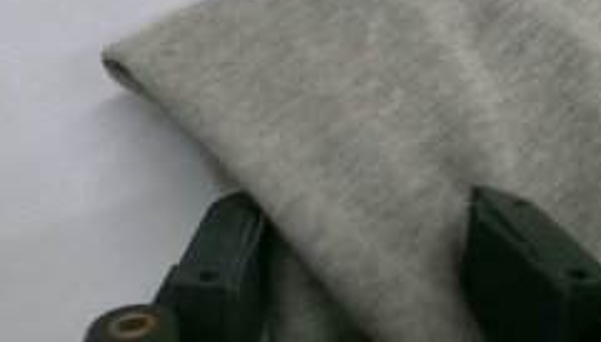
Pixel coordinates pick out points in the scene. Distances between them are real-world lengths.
distance from the point at (x=18, y=253) to the point at (x=275, y=275): 5.1 cm.
distance from the point at (x=185, y=178) to the point at (x=118, y=128): 1.8 cm.
distance from the point at (x=73, y=161) to the point at (x=265, y=143): 4.7 cm.
depth to the point at (x=265, y=143): 8.7 cm.
the point at (x=118, y=128) distance to camera: 11.4 cm.
the point at (x=11, y=58) observed depth: 11.7 cm.
the point at (x=275, y=275) camera depth: 8.7 cm.
the point at (x=185, y=178) distance from viewpoint: 11.2 cm.
